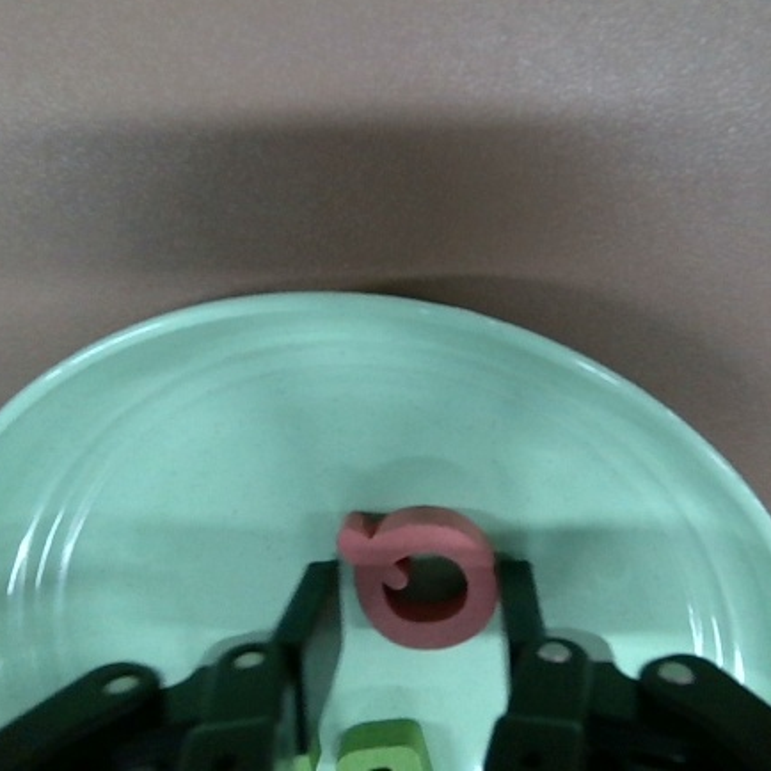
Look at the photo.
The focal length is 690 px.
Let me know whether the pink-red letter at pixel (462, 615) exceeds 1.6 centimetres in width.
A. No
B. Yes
B
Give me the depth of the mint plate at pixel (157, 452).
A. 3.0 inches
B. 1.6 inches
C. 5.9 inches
C
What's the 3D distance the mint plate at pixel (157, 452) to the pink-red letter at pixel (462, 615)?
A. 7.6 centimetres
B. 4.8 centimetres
A
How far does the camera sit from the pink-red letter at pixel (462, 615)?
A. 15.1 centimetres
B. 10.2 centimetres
A
